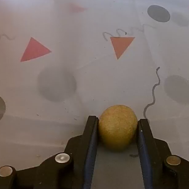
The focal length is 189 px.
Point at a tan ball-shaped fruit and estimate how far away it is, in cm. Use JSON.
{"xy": [117, 126], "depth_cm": 10.5}
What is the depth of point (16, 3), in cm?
18.2
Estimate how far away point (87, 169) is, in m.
0.075
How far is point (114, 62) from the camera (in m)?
0.163
